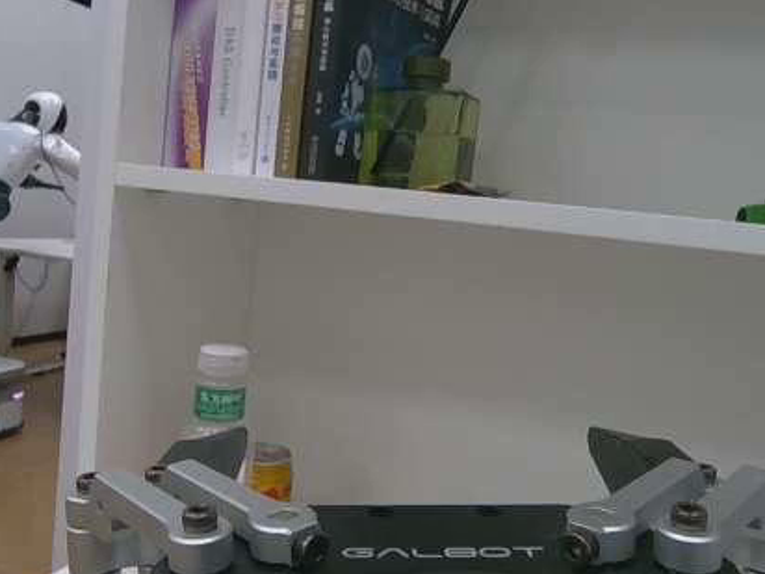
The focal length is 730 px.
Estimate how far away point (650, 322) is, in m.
0.681
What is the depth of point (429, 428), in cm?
76.1
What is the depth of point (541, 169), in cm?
70.7
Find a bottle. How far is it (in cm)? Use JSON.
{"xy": [418, 125], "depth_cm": 61.9}
